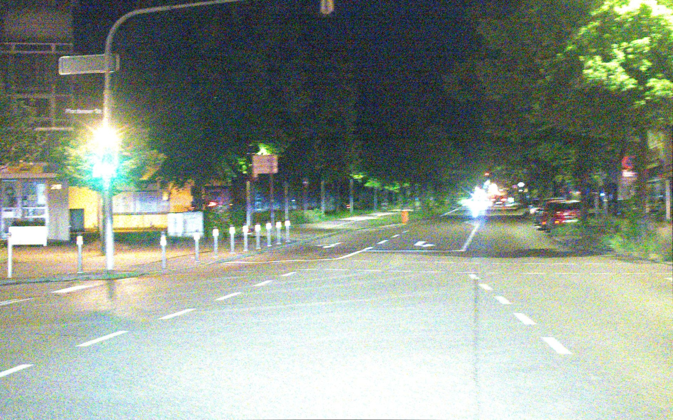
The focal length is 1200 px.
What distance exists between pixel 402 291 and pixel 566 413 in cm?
1243

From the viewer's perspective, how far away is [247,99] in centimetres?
5628

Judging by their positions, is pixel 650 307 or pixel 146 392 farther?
pixel 650 307

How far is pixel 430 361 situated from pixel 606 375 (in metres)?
1.75

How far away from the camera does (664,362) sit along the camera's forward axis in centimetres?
1174

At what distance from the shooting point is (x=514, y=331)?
573 inches

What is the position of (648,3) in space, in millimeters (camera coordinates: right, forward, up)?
(8106, 30934, 5180)

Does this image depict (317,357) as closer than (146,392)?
No

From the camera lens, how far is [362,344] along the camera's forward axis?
1314 cm

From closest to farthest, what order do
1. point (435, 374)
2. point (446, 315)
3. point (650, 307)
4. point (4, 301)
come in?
point (435, 374) → point (446, 315) → point (650, 307) → point (4, 301)

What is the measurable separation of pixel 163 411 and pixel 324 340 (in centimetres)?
482

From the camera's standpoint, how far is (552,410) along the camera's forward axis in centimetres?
885

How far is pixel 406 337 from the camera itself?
13.8 meters

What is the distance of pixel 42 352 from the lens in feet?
41.1

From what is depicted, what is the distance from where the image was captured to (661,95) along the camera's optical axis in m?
32.3

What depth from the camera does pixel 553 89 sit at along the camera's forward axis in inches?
1353

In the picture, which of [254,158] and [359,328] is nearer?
[359,328]

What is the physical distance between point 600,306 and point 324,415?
10351 millimetres

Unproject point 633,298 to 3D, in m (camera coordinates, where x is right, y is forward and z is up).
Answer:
(4.92, 19.69, -1.51)

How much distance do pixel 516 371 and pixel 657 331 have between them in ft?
13.8

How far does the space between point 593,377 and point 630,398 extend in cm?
128

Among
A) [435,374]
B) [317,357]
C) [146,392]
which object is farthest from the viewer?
[317,357]

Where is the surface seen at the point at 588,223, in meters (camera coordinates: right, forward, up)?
(10.77, 50.90, -0.73)
